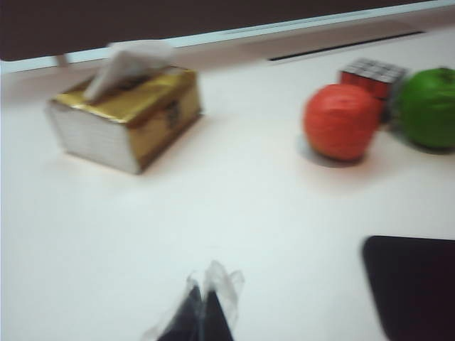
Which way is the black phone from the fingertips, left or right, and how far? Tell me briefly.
Maybe 128 mm right.
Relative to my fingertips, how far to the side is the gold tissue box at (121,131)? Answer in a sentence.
It's 92 mm left.
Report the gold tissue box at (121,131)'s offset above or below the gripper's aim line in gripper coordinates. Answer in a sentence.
Move 28 mm down.
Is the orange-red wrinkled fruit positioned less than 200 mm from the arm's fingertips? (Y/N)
N.
